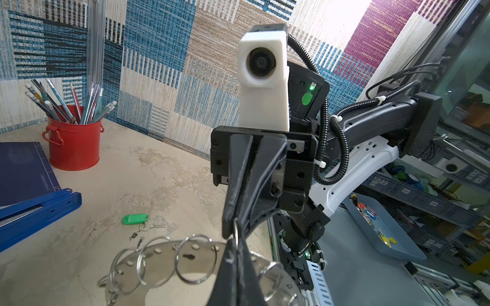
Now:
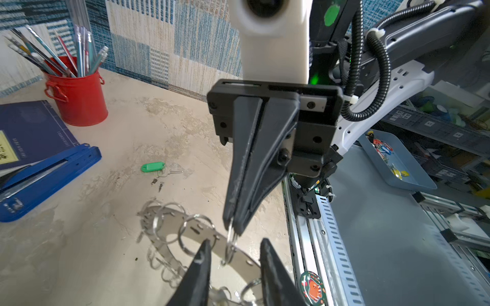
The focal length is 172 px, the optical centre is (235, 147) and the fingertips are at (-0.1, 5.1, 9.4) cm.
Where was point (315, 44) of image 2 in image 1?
[294, 114]
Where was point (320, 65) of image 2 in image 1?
[298, 130]
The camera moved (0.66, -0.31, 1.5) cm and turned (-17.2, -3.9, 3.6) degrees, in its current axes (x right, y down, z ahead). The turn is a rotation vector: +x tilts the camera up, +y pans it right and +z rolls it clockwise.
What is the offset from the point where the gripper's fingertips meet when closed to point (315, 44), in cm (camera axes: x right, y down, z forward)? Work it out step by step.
Same point in image 1: (294, 114)
Lens distortion: small
Without the rotation = (294, 114) rotated by (17.2, 3.9, -3.6) degrees = (311, 49)
Shift in y = 49 - 44 = 5 px, too small to triangulate
Estimated depth: about 16.7 cm
Right of the camera: about 7.8 cm
Down from the camera: about -9.4 cm
Offset = (right, down, depth) - fingertips = (7.8, -9.4, 16.7) - (-0.1, 5.1, 9.4) = (7.9, -14.5, 7.3) cm
Between the fingers? no
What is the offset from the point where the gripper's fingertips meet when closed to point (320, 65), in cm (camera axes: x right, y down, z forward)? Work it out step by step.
Same point in image 1: (298, 130)
Lens distortion: small
Without the rotation = (298, 130) rotated by (17.2, 3.9, -3.6) degrees = (315, 68)
Shift in x = 315 - 320 = -5 px, too small to triangulate
Estimated depth: about 20.0 cm
Right of the camera: about 9.9 cm
Down from the camera: about -9.0 cm
Offset = (right, down, depth) - fingertips = (9.9, -9.0, 20.0) - (-0.1, 5.1, 9.4) = (10.0, -14.1, 10.6) cm
Between the fingers? no
